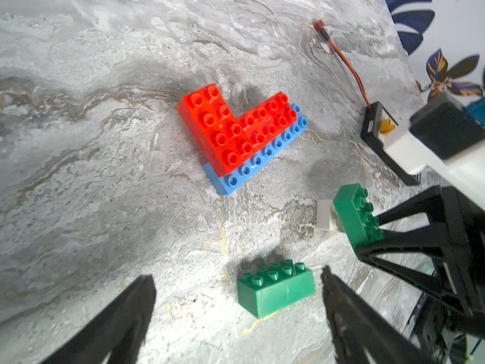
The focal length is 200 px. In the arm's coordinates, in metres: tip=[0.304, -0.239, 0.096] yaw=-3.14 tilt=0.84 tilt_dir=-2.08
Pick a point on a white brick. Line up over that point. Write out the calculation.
White brick: pixel (326, 214)
Where the gripper would land: (190, 260)
Gap right in the picture ≈ 0.149 m
Gap up in the picture ≈ 0.038 m
Picture right, in the arm's axes = (cos(yaw), sin(yaw)) = (cos(-3.14), sin(-3.14)) = (-1.000, -0.002)
Picture up, in the arm's axes = (-sin(yaw), cos(yaw)) = (0.002, -1.000)
Move = gap right × picture right + gap up × picture up = 0.149 × (-1.000, -0.002) + 0.038 × (0.002, -1.000) = (-0.149, -0.038) m
Target = tip + move = (0.304, -0.239) + (-0.149, -0.038) = (0.155, -0.277) m
Length of the move = √((-0.149)² + (-0.038)²) = 0.154 m
Already lined up (within 0.02 m)? 0.154 ≥ 0.02, so no
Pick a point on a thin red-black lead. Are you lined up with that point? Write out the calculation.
Thin red-black lead: pixel (343, 60)
Where the gripper would land: (190, 260)
Gap right in the picture ≈ 0.221 m
Gap up in the picture ≈ 0.260 m
Picture right, in the arm's axes = (cos(yaw), sin(yaw)) = (cos(-3.14), sin(-3.14)) = (-1.000, -0.002)
Picture up, in the arm's axes = (-sin(yaw), cos(yaw)) = (0.002, -1.000)
Move = gap right × picture right + gap up × picture up = 0.221 × (-1.000, -0.002) + 0.260 × (0.002, -1.000) = (-0.220, -0.260) m
Target = tip + move = (0.304, -0.239) + (-0.220, -0.260) = (0.084, -0.499) m
Length of the move = √((-0.220)² + (-0.260)²) = 0.341 m
Lined up (within 0.02 m)? 0.341 ≥ 0.02, so no
